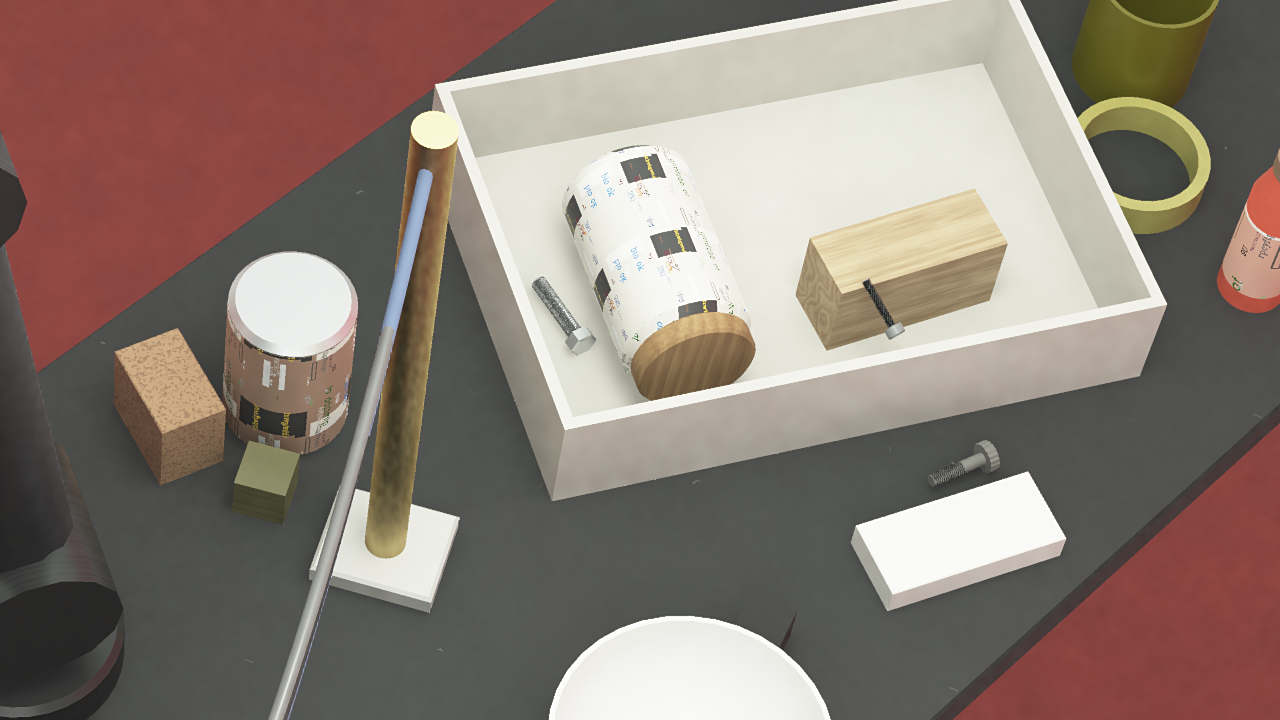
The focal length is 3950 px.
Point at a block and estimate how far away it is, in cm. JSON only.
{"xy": [902, 268], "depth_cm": 236.9}
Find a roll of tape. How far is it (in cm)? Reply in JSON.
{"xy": [1167, 132], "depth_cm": 252.2}
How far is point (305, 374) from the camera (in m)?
2.24
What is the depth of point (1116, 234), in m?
2.39
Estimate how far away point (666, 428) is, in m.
2.29
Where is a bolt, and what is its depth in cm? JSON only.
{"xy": [564, 318], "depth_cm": 237.7}
